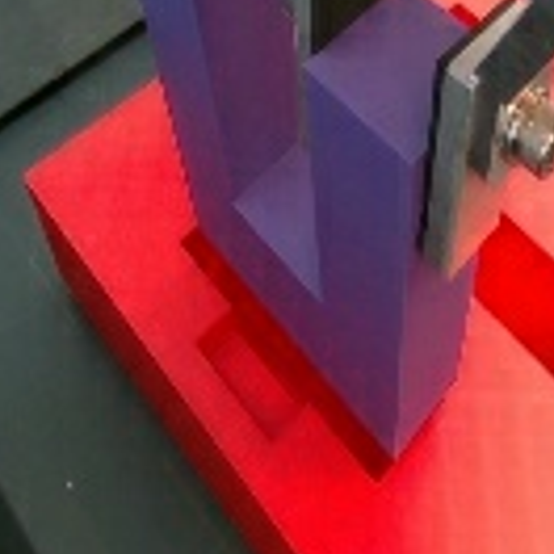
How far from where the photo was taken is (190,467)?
271mm

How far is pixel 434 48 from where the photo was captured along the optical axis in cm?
13.3

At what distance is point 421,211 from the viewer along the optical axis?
0.132m

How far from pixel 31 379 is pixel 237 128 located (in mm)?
151

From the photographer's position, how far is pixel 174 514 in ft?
0.860

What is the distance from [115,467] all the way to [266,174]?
0.119m

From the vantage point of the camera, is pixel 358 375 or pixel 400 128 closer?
pixel 400 128

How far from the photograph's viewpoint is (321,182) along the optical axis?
0.152 m

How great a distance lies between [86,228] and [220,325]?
0.202 ft

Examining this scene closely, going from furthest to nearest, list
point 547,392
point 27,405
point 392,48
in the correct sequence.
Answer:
point 27,405 → point 547,392 → point 392,48

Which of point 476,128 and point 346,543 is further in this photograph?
point 346,543

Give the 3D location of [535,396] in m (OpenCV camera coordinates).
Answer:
(0.090, 0.031, 0.219)

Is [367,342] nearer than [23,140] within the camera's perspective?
Yes

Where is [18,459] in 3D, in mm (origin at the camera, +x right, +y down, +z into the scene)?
(-103, 56, 277)

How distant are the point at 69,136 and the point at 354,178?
26.0cm

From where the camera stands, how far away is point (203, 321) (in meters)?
0.240

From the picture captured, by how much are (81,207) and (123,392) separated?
6.3 centimetres

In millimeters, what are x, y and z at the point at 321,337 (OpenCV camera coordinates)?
(13, 14, 195)

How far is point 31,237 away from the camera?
33.1cm

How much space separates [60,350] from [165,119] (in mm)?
89

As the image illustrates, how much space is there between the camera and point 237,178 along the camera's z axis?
20.4 centimetres

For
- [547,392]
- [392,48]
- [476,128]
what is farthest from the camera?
[547,392]

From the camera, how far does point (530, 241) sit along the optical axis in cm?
25.3
